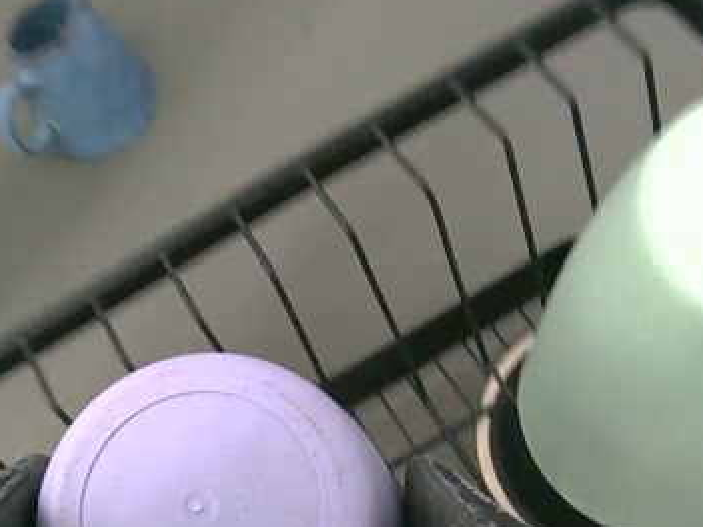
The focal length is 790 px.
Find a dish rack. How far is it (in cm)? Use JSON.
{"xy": [495, 159], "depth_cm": 47.9}
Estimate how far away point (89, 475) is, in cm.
12.0
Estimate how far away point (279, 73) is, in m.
0.545
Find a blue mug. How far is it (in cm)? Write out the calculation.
Position in the image: (81, 99)
Opposite edges: (0, 136), (122, 39)
Size in pixels = sqrt((122 - 0)**2 + (136 - 39)**2) = 156 px
Physical size ~ 10.5 cm
Distance from the camera = focal length * physical size / size in pixels = 790 * 10.5 / 156 = 53.2 cm
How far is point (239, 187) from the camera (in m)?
0.519
